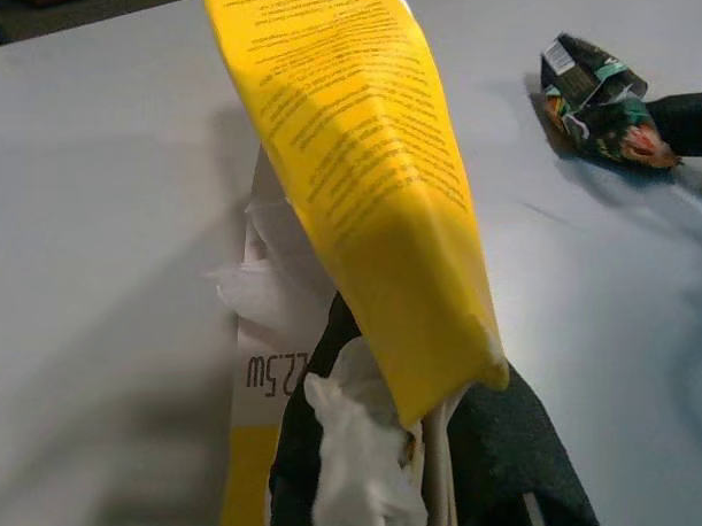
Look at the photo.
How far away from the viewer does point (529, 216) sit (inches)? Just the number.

8.2

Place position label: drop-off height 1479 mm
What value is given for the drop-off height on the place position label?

The drop-off height is given as 1479 mm.

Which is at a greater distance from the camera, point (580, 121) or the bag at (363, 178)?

point (580, 121)

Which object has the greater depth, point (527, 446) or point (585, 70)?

point (585, 70)

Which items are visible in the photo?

Yellow package, crumpled dark wrapper, white crumpled material, printed box, dark gripper parts, pale surface

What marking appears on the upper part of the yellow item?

Lines of small dark printed text

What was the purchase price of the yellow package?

The price of the yellow package cannot be determined from the photo.

